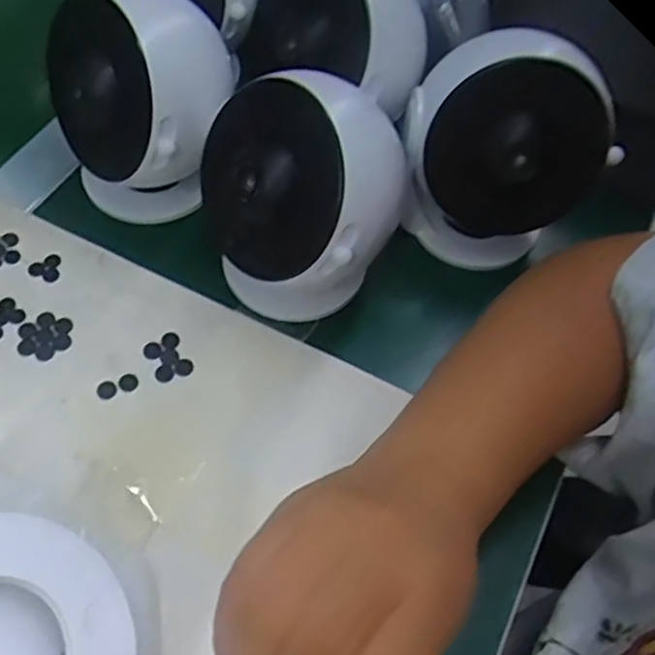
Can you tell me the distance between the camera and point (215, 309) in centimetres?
40.0

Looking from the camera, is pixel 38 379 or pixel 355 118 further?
pixel 38 379

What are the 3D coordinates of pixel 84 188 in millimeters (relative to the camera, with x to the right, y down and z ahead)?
(-152, -87, 434)

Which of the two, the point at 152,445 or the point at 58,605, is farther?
the point at 152,445

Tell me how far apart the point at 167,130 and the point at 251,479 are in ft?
0.603

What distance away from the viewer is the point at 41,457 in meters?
0.341

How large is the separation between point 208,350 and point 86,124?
0.141 m

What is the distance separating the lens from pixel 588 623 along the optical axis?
311mm

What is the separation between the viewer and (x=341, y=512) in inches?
8.20

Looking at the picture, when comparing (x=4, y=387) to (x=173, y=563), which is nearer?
(x=173, y=563)

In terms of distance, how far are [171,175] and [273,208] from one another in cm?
7.6

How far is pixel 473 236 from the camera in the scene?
16.74 inches

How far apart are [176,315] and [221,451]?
8.6 centimetres

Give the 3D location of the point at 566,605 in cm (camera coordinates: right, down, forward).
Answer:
(11.2, 13.0, 32.5)

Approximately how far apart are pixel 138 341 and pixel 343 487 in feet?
0.658

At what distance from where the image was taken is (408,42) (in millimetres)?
408

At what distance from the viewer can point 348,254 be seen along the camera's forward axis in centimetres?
32.7

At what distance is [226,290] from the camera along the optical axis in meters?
0.406

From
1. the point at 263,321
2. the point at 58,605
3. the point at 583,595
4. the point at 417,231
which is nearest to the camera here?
the point at 58,605

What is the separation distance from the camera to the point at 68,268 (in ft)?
1.326

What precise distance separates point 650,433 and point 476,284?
0.161 meters

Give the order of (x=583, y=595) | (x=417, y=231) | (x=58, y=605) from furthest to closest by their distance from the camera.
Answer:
1. (x=417, y=231)
2. (x=583, y=595)
3. (x=58, y=605)

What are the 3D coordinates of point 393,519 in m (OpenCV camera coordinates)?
(0.020, 0.059, 0.211)
